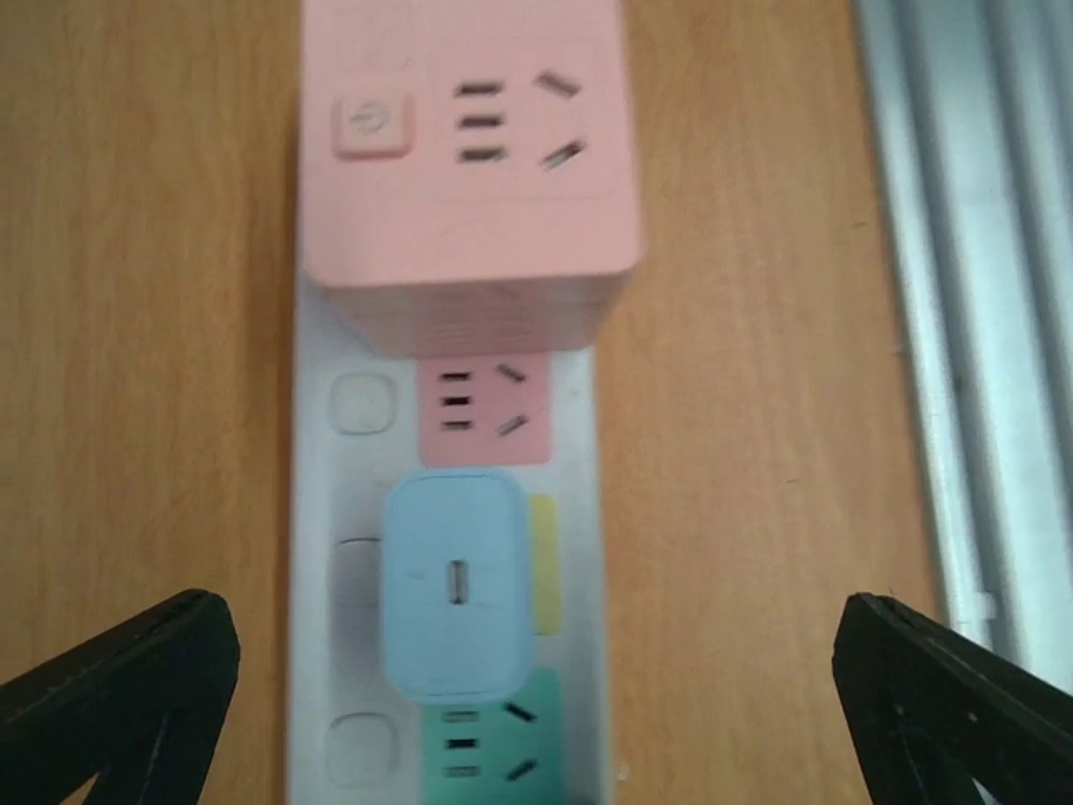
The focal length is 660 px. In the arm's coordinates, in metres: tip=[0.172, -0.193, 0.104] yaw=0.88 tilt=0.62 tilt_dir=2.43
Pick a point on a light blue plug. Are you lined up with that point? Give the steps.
Light blue plug: at (456, 596)
Spot straight below the gripper: (533, 605)
Gap right in the picture ~ -0.014 m
Gap up in the picture ~ 0.001 m
Picture right, in the arm's axes = (cos(yaw), sin(yaw)) = (cos(0.88), sin(0.88)) = (0.637, 0.771)
Picture up, in the arm's axes = (-sin(yaw), cos(yaw)) = (-0.771, 0.637)
Move = gap right * picture right + gap up * picture up = -0.014 * (0.637, 0.771) + 0.001 * (-0.771, 0.637) = (-0.010, -0.010) m
New position = tip + move = (0.172, -0.193) + (-0.010, -0.010) = (0.162, -0.203) m
Length of the move = sqrt((-0.010)**2 + (-0.010)**2) = 0.014 m
Lined up (within 0.02 m)? 0.014 < 0.02, so yes
